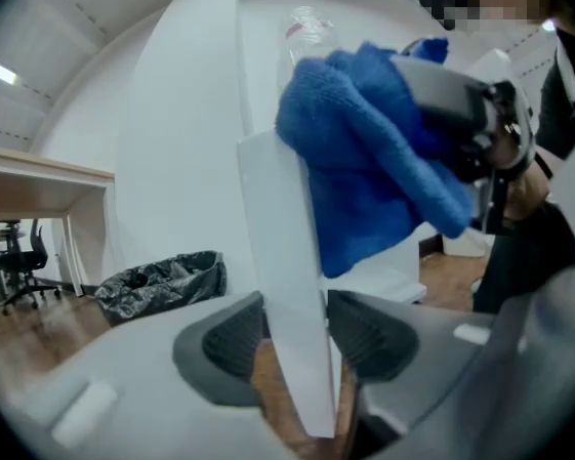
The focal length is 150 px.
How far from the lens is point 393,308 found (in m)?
0.070

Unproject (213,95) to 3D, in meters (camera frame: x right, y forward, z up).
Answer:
(-0.230, 0.350, 0.411)

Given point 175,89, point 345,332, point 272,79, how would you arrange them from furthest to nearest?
point 272,79
point 175,89
point 345,332

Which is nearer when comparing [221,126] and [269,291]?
[269,291]

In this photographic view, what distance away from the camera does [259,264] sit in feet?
0.343

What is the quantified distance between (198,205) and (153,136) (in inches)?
12.12

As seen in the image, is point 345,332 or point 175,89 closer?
point 345,332

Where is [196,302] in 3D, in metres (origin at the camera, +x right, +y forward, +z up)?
(-0.117, 0.175, -0.096)

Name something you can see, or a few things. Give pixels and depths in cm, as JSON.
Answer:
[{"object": "cabinet door", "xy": [281, 252], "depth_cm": 10.1}]

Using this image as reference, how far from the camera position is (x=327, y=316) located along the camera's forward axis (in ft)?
0.356

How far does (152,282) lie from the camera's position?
8.40 inches

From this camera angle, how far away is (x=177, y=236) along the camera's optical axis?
1.254 feet

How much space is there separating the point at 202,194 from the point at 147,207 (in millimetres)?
201

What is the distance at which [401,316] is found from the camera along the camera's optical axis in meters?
0.061

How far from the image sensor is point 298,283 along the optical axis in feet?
0.332

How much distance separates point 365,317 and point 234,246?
1.194ft

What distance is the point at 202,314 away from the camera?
74 mm

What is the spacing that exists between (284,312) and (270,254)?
4.5 cm
